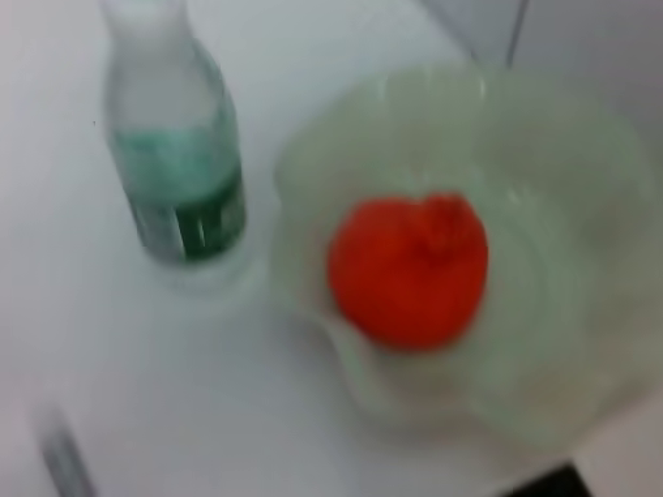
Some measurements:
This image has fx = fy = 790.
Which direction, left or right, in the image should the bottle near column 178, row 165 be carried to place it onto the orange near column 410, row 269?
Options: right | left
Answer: right
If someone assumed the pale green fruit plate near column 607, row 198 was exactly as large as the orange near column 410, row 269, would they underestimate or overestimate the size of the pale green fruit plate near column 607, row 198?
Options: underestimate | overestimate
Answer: underestimate
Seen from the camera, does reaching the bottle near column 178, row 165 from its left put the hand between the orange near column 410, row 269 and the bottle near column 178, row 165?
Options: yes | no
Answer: no
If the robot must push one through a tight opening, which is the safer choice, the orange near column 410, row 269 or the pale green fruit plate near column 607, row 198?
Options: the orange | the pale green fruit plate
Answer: the orange
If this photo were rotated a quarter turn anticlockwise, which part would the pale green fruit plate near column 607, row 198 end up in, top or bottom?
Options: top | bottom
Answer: top
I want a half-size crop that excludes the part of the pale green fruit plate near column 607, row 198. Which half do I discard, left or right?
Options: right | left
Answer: right
